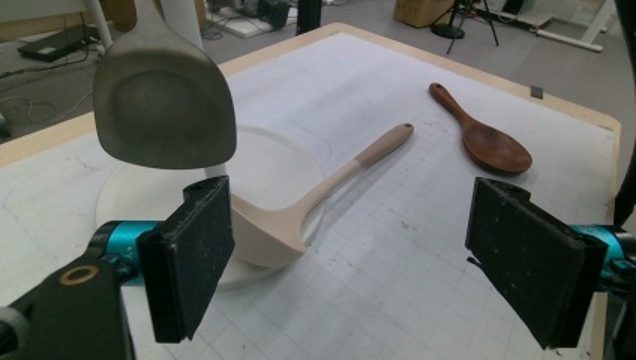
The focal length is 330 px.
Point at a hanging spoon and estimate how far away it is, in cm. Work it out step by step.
Location: (161, 96)
Edges: (165, 21), (165, 168)
Span in the image = 168 - 21 = 147 px
Actual span ≈ 8.5 cm
Distance = focal length * actual span / span in the image = 330 * 8.5 / 147 = 19.1 cm
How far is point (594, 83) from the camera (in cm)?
217.2
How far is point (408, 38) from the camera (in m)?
2.461
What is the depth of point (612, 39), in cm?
289.2
